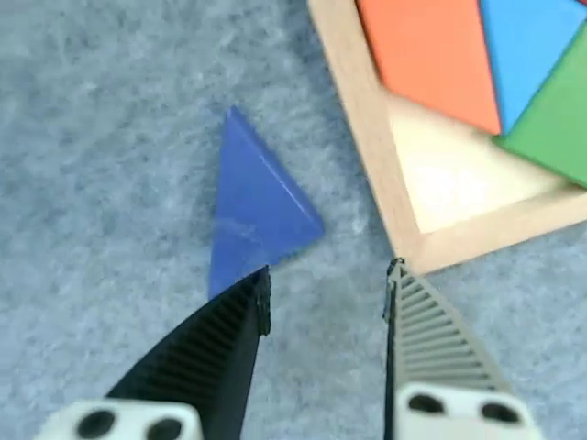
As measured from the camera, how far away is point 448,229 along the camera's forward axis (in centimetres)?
13.6

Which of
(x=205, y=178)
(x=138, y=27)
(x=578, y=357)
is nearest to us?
(x=138, y=27)

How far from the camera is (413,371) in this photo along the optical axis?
0.08 m

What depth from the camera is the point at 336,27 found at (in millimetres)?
99

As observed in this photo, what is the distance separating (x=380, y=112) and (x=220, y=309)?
6.7 cm

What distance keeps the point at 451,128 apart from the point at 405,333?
6.1 centimetres

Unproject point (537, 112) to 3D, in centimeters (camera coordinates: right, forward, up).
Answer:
(6.5, 11.0, 2.9)

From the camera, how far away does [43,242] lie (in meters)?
0.14

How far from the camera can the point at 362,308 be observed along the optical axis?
156mm

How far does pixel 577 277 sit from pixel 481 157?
0.221 ft

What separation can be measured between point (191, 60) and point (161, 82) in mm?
10

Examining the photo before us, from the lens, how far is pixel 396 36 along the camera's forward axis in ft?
0.33

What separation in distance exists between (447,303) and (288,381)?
0.310 ft

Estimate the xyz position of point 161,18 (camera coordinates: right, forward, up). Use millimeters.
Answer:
(-33, 105, 51)

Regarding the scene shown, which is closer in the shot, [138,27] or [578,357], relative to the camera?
[138,27]

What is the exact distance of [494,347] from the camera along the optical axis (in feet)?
0.55

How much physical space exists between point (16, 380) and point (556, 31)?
21.9 cm

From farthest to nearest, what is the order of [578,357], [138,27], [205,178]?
[578,357] > [205,178] > [138,27]

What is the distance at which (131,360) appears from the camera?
0.17 meters

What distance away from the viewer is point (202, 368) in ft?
0.29

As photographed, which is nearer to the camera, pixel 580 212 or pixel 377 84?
pixel 377 84

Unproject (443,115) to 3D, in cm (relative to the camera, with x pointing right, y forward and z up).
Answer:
(4.2, 11.8, 3.0)

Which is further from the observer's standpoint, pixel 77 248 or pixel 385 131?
pixel 77 248
